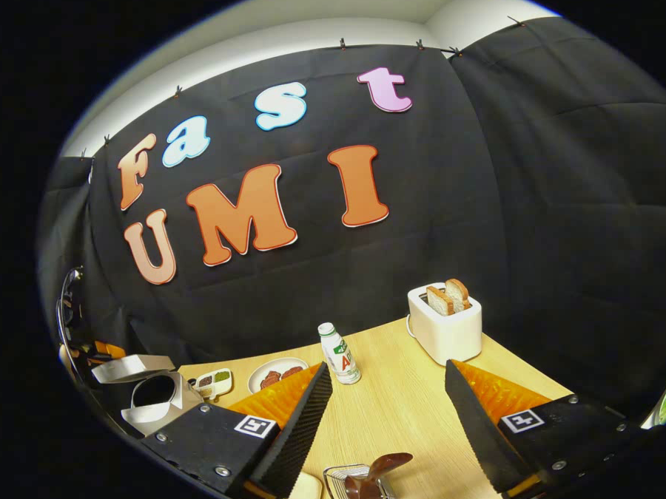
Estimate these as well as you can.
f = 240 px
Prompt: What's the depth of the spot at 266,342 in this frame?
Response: 31.3 inches

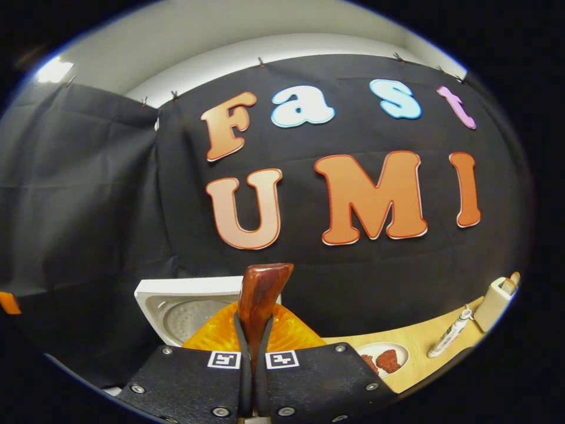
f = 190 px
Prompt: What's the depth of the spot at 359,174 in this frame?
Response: 21.1 inches

